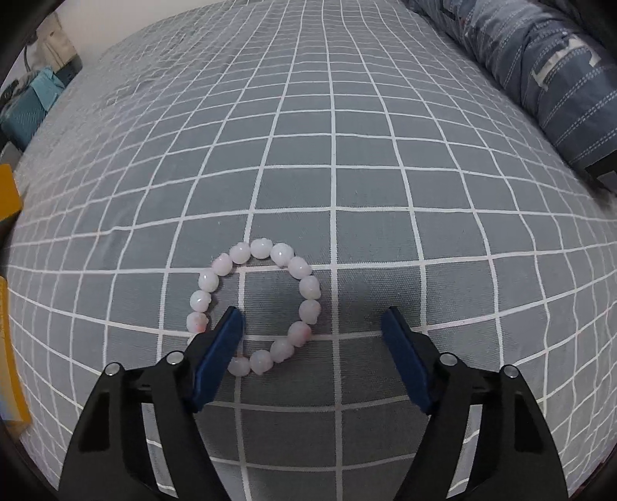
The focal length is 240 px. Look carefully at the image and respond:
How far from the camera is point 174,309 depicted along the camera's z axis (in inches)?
4.19

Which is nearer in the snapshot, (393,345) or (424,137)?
(393,345)

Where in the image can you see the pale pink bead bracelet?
[257, 305]

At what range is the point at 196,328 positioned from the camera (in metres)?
0.10

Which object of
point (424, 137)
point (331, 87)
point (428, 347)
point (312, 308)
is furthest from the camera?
point (331, 87)

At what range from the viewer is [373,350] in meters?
0.10

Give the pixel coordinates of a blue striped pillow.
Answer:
[540,69]

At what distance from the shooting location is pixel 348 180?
140 millimetres

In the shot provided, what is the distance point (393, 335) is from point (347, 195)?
0.08 m

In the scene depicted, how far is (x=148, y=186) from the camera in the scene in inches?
5.74

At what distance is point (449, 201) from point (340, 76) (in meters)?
0.19

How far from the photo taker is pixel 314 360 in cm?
9.8

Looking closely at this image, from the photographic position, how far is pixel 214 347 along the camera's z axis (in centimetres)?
7.6

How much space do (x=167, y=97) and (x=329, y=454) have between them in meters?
0.39

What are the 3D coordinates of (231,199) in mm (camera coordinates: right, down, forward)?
(-51, -31, 136)

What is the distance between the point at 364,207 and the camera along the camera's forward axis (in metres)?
0.13

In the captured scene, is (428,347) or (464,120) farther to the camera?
(464,120)

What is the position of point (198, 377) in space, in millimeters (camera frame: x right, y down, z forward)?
(-38, 41, 63)

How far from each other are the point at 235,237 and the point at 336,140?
98 millimetres
